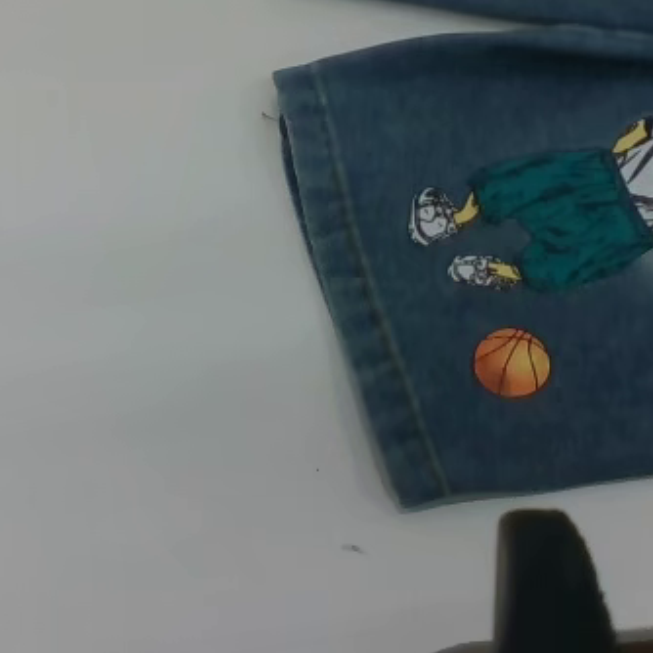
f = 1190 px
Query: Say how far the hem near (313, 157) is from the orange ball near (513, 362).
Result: 12 cm
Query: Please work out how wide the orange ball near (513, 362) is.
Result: 3 cm
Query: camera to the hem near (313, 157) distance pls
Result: 48 cm
